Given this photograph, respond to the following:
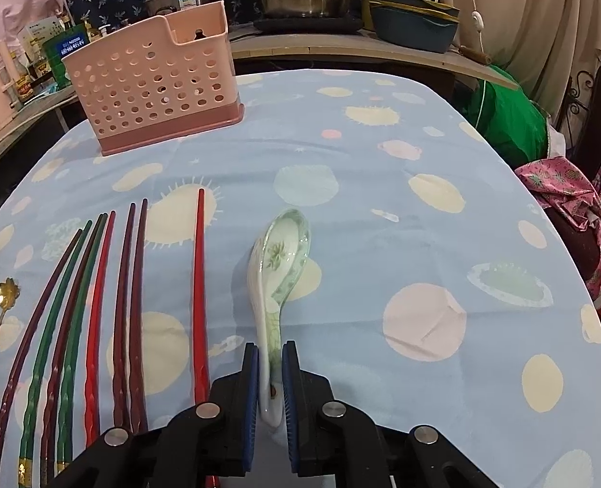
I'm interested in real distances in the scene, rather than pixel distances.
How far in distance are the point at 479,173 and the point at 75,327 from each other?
0.35m

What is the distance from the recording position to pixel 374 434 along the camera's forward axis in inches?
2.28

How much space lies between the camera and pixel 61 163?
1.065 ft

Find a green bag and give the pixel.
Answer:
[510, 116]

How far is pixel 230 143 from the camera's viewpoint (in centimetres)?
27.6

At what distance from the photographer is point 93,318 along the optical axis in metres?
0.15

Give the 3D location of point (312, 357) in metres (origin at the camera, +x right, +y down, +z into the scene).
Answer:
(0.006, 0.055, 0.136)

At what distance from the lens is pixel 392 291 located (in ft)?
0.52

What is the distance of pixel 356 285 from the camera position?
0.16 metres

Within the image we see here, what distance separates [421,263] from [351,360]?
7.6 cm

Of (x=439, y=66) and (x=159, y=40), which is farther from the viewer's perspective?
(x=439, y=66)

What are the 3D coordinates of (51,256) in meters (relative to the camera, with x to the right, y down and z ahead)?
(-0.217, 0.003, 0.194)

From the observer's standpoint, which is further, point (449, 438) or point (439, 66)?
point (439, 66)

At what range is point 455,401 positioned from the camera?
116 mm

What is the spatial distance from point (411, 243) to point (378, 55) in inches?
20.26

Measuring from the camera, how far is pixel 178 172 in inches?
9.82

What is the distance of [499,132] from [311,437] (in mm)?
908

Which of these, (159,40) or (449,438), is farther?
(159,40)
